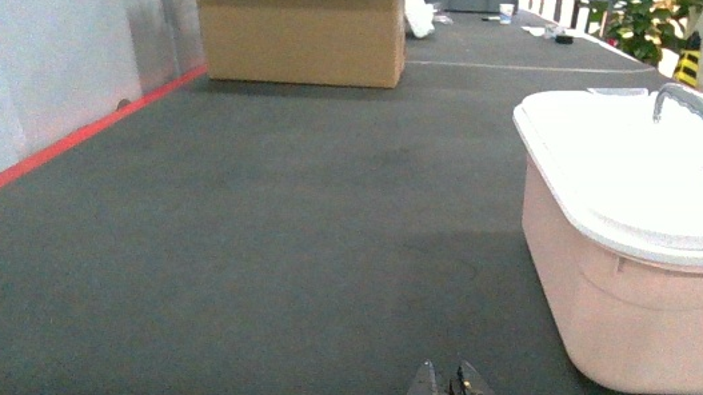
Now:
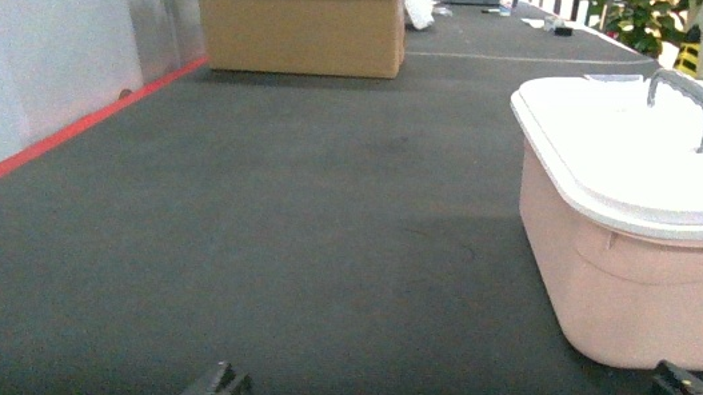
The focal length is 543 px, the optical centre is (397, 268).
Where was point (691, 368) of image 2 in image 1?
[700, 394]
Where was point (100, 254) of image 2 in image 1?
[94, 271]
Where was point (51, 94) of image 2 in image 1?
[48, 105]
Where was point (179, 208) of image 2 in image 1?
[175, 223]
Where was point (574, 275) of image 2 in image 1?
[579, 298]
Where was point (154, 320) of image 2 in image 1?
[147, 342]
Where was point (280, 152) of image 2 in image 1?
[279, 165]
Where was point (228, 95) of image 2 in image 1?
[227, 105]
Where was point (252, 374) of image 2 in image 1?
out of view
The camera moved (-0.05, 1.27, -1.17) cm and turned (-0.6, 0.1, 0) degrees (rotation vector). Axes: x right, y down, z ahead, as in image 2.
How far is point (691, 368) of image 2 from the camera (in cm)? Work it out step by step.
In image 1: (700, 394)
Lens distortion: small
With the camera's turn undone = (700, 394) rotated by (0.6, -0.1, 0) degrees = (698, 388)
Parallax in y = 388 − 368 = 20 px
Pixels from centre = 388 − 268 = 120 px
Depth = (focal length × move down − pixels from centre × move ahead) / parallax = (543 × 1.27 − 120 × (-1.17)) / 20 = (689.61 − (-140.4)) / 20 = 830.01 / 20 = 41.5 cm
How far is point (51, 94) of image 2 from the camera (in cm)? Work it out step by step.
In image 1: (48, 105)
Lens distortion: small
With the camera's turn undone = (48, 105) rotated by (0.6, -0.1, 0) degrees = (46, 99)
Parallax in x = 46 − 51 = -5 px, too small to triangulate
Depth ≈ 89.9 cm
